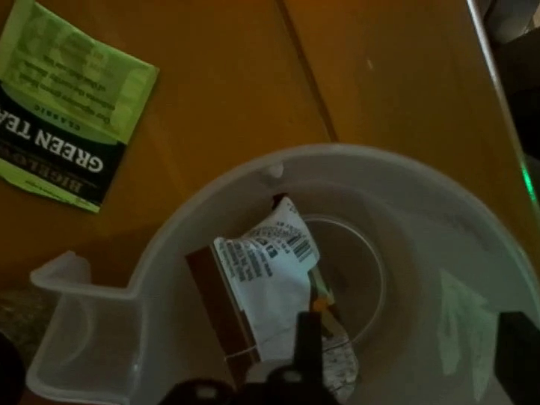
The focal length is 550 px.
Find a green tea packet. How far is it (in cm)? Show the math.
Position in the image: (65, 90)
Edges: (21, 188), (87, 36)
Size in pixels = sqrt((87 - 21)**2 + (188 - 36)**2) = 166 px
Actual size ~ 7.6 cm
Distance = focal length * actual size / size in pixels = 550 * 7.6 / 166 = 25.2 cm
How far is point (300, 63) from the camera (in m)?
0.26
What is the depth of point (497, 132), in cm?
26.9
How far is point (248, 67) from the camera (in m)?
0.26
